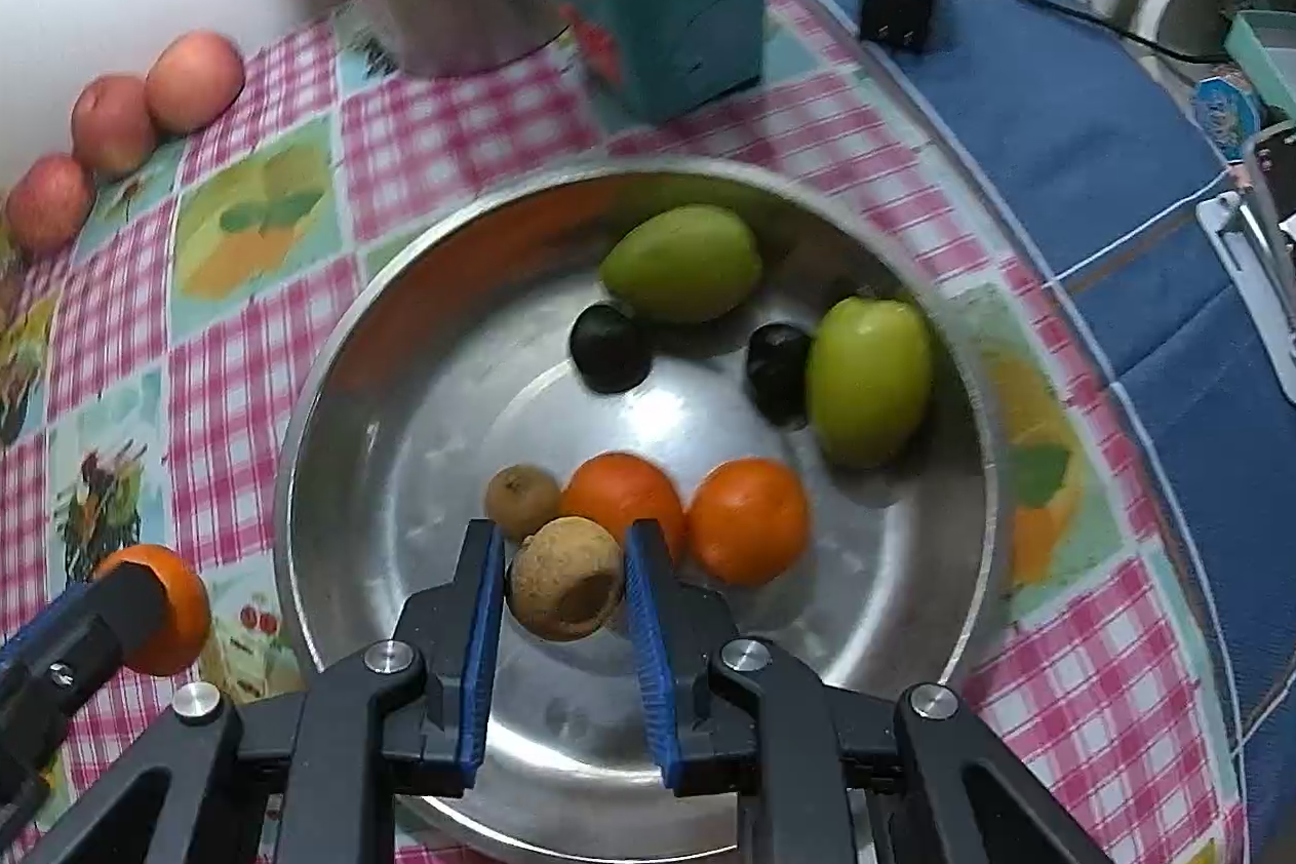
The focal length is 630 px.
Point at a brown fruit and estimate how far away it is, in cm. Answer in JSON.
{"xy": [565, 578], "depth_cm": 11.5}
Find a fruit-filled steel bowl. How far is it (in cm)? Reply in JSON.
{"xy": [355, 391], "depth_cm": 23.0}
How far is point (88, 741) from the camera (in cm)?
22.2
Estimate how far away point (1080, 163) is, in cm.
21.2
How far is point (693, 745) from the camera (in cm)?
6.7
